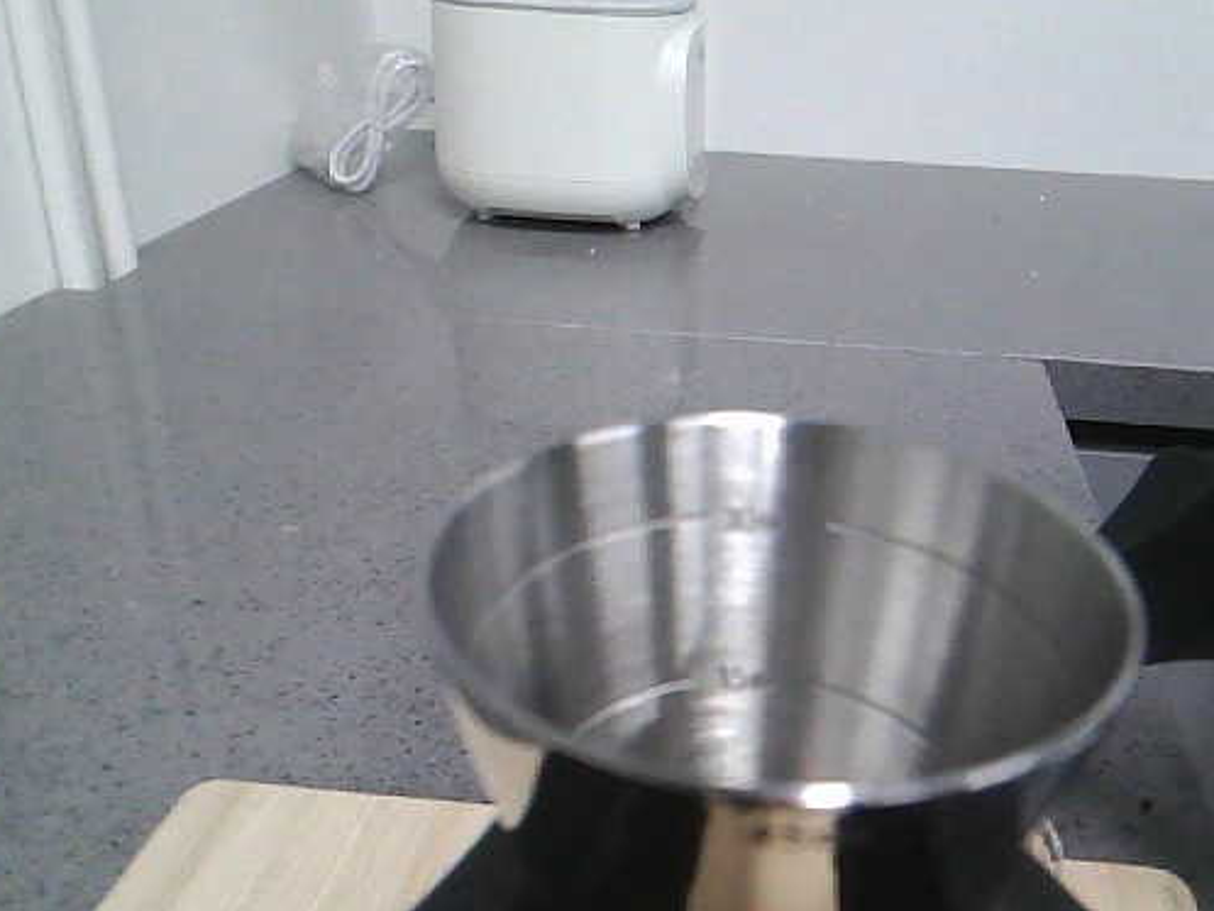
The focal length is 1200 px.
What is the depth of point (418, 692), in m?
0.399
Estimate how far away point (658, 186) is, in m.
0.887
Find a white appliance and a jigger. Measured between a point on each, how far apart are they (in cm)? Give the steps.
White appliance: pixel (565, 54), depth: about 83.1 cm
Jigger: pixel (777, 670), depth: about 12.0 cm
Offset across the image: about 34.4 cm
Depth offset = 83.1 - 12.0 = 71.1 cm
Total distance = sqrt(offset across the image^2 + depth offset^2) = sqrt(34.4^2 + 71.1^2) = 79.0 cm
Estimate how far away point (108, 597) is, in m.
0.437
